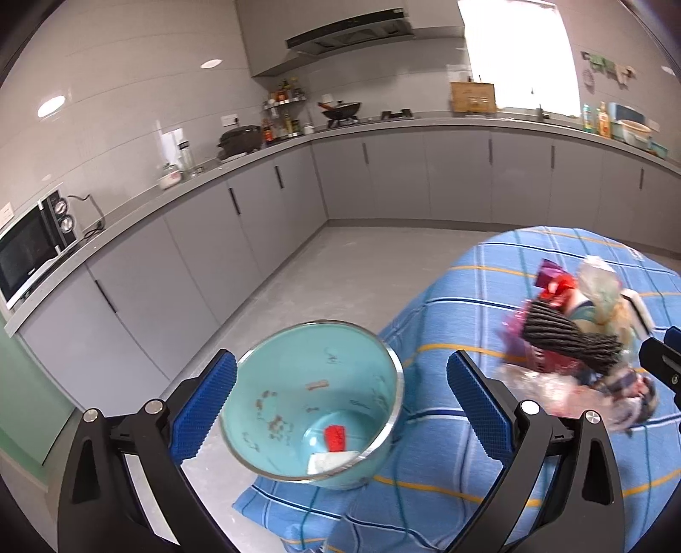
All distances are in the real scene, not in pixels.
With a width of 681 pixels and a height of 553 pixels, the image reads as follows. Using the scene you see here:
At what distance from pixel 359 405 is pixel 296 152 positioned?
1634mm

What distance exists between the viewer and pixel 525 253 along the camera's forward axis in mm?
360

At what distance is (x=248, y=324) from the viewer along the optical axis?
1316mm

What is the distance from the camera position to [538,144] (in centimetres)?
108.5

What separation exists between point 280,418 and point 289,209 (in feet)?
4.73

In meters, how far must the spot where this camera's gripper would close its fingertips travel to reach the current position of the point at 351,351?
0.24

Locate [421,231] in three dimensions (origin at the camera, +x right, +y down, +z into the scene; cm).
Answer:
(57.4, -34.5, 178.5)

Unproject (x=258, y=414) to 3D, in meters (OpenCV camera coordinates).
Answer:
(-0.120, 0.195, 0.333)

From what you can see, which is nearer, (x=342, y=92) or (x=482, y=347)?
(x=482, y=347)

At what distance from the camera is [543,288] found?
25.9 centimetres

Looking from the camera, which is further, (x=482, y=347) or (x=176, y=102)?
(x=176, y=102)

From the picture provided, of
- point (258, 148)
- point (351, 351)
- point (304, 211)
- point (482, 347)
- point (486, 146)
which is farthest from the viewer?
point (304, 211)

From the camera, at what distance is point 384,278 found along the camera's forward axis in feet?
4.70

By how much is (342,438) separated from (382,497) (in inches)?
7.55

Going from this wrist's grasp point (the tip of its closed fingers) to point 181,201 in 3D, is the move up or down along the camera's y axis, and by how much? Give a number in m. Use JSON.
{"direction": "up", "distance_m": 0.368}

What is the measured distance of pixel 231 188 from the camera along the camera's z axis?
1.18 metres

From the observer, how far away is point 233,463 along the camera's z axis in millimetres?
689

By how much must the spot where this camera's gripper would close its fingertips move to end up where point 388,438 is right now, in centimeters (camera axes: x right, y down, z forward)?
(4.6, 11.8, 8.5)

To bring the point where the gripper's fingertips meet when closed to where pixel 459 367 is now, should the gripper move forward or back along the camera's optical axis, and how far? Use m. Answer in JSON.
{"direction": "back", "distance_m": 0.034}

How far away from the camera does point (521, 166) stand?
48.33 inches

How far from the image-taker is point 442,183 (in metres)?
1.54

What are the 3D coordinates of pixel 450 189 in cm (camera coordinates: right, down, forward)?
(71.7, -59.3, 154.1)

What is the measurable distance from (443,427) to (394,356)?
0.11 meters

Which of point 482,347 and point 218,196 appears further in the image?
point 218,196

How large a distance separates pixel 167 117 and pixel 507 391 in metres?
1.96

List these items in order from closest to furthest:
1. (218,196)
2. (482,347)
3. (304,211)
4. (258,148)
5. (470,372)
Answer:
(470,372)
(482,347)
(218,196)
(258,148)
(304,211)

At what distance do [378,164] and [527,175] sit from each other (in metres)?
1.01
